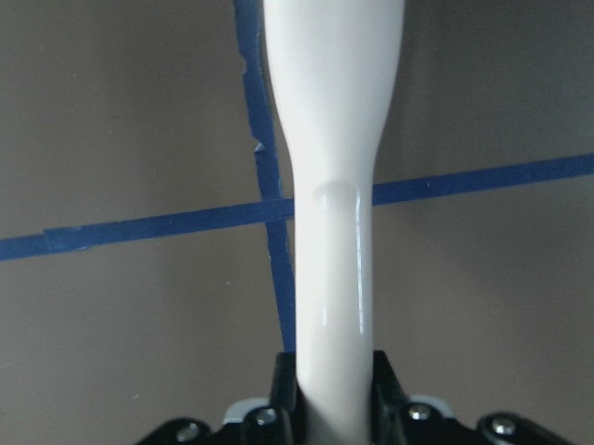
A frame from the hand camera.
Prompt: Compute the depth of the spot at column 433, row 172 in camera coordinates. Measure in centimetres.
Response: The camera is 19.4 cm from the spot at column 433, row 172.

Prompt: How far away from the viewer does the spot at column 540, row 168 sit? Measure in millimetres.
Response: The spot at column 540, row 168 sits about 196 mm away.

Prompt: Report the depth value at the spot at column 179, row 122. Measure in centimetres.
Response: Maybe 18.1 cm.

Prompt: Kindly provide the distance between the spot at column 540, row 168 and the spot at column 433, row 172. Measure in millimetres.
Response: About 50 mm, straight-line.

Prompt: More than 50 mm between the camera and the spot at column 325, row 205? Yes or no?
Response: Yes.

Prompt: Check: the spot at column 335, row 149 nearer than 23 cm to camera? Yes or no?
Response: Yes.

